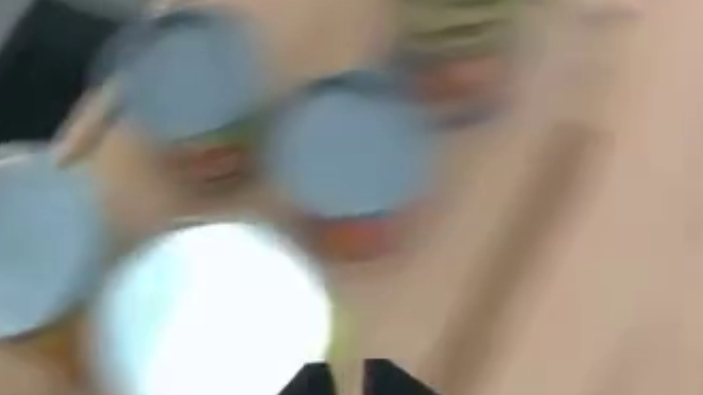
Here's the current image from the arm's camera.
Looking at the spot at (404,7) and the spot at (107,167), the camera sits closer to the spot at (404,7).
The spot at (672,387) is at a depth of 332 millimeters.
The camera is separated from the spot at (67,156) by 373 millimeters.
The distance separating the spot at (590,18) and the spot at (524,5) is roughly 114 millimeters.
